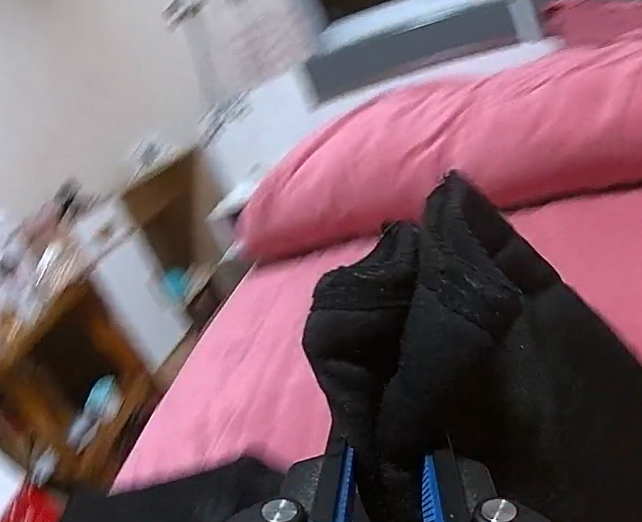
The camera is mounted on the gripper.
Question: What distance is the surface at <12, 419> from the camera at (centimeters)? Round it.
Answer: Looks like 118 centimeters.

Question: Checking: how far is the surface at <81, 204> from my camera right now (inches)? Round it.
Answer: I'd estimate 76 inches.

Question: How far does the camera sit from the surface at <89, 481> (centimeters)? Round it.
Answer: Close to 119 centimeters.

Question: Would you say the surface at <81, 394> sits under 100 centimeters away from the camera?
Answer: Nope.

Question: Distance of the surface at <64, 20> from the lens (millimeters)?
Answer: Its depth is about 2070 millimeters.

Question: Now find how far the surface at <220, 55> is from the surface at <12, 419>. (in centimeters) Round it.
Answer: The distance is about 179 centimeters.

